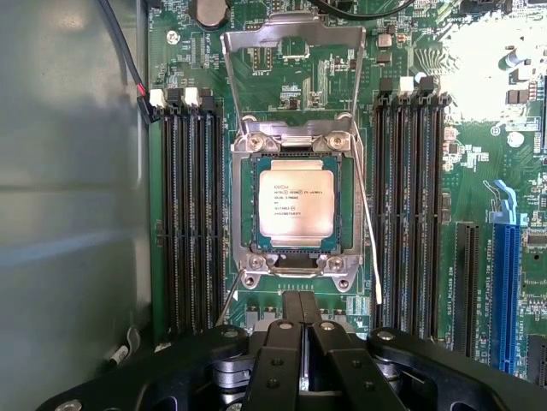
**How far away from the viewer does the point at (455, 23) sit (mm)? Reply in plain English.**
From where the picture was taken, the point at (455, 23) is about 186 millimeters away.

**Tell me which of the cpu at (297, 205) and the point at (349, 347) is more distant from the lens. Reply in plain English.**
Comparing how far the cpu at (297, 205) and the point at (349, 347) are from the camera, the farther is the cpu at (297, 205).

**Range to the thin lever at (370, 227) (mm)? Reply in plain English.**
The depth of the thin lever at (370, 227) is 194 millimeters.

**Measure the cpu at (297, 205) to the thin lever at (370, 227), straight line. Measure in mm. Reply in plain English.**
Taking depth into account, the cpu at (297, 205) and the thin lever at (370, 227) are 44 millimeters apart.

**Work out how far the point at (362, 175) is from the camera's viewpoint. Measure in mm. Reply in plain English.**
From the look of it, the point at (362, 175) is 194 millimeters from the camera.

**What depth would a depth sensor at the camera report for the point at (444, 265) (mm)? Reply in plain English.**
The distance from the camera to the point at (444, 265) is 194 millimeters.

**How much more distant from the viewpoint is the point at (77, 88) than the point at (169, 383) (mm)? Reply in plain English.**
Along the depth axis, the point at (77, 88) lies beyond the point at (169, 383) by 65 millimeters.

